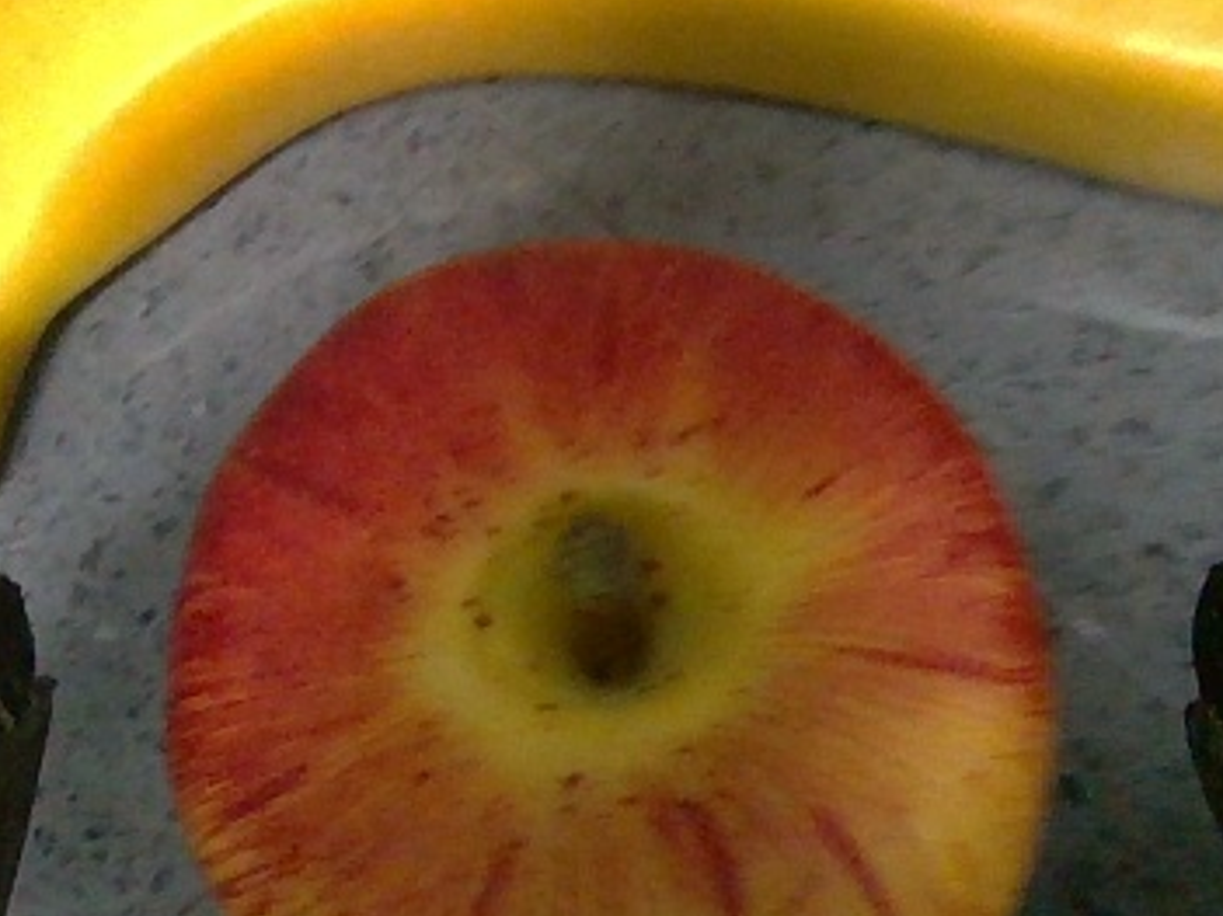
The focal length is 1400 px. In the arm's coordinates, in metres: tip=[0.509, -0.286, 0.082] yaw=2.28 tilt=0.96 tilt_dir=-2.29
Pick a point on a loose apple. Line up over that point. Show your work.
Loose apple: at (608, 663)
Where the gripper would land: (581, 591)
Offset right in the picture ≈ 0.001 m
Offset up in the picture ≈ -0.006 m
Picture right, in the arm's axes = (cos(yaw), sin(yaw)) = (cos(2.28), sin(2.28)) = (-0.651, 0.759)
Picture up, in the arm's axes = (-sin(yaw), cos(yaw)) = (-0.759, -0.651)
Move = offset right × picture right + offset up × picture up = 0.001 × (-0.651, 0.759) + (-0.006) × (-0.759, -0.651) = (0.004, 0.005) m
Goal = tip + move = (0.509, -0.286) + (0.004, 0.005) = (0.513, -0.281) m
Distance to move = √(0.004² + 0.005²) = 0.006 m
Lined up before moving (within 0.02 m)? 0.006 < 0.02, so yes
